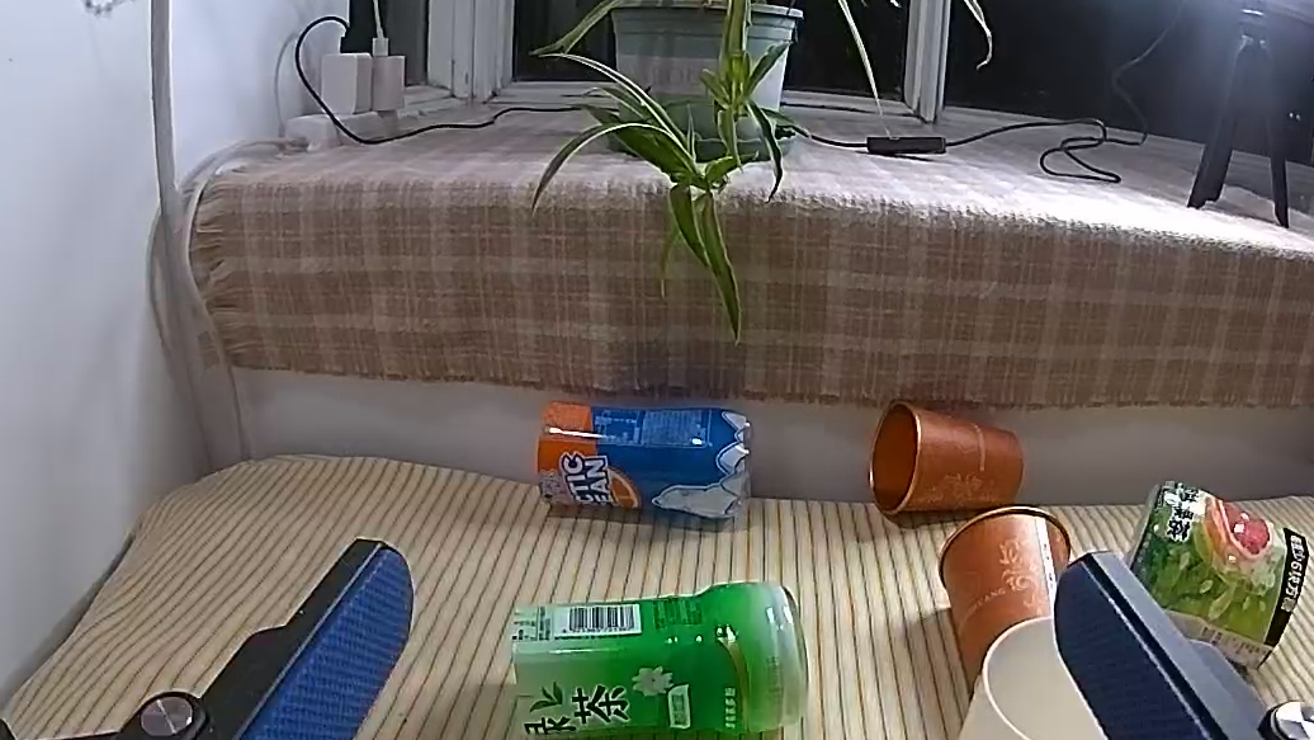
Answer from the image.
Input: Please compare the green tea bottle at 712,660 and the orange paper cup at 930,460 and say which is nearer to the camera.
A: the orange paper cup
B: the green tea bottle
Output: B
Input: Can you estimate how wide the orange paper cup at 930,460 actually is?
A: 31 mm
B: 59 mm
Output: B
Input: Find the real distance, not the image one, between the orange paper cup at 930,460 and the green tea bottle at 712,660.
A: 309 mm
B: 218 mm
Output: B
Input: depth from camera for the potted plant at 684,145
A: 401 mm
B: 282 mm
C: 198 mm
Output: A
